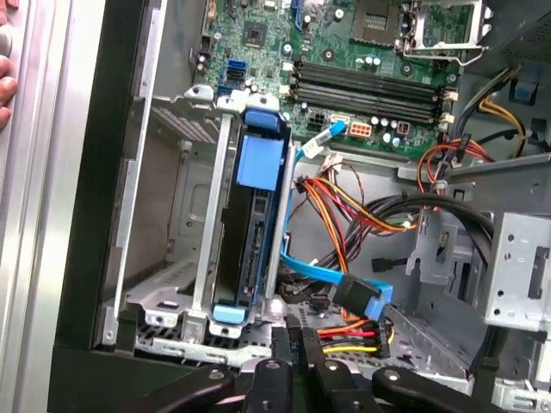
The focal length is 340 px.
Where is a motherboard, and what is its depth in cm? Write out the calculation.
Location: (328, 56)
Edge pixels: (196, 53), (456, 85)
Size in the image = sqrt((456 - 196)^2 + (85 - 53)^2) = 262 px
Real size: about 24.9 cm
Depth = focal length * real size / size in the image = 340 * 24.9 / 262 = 32.3 cm
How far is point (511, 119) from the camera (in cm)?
27.6
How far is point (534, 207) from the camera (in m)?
0.205
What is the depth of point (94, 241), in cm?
16.7
